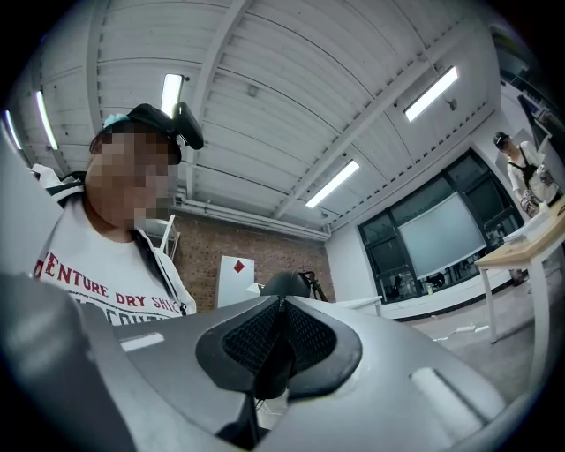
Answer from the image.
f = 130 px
### Compare the depth of pixel (249, 143) and pixel (332, 211). Which is farther?
(A) pixel (249, 143) (B) pixel (332, 211)
B

### Checking: how far is pixel (363, 302) from pixel (197, 244)?
(A) 377cm (B) 184cm (C) 129cm (D) 263cm
D

### distance camera pixel (197, 244)
(A) 358cm (B) 573cm (C) 917cm (D) 224cm
D

### how far is pixel (378, 193) from pixel (267, 207) in real life
(A) 1144cm (B) 263cm (C) 2388cm (D) 548cm
B

### Distance of pixel (363, 302) from the lens?
(A) 46cm (B) 23cm (C) 93cm
C

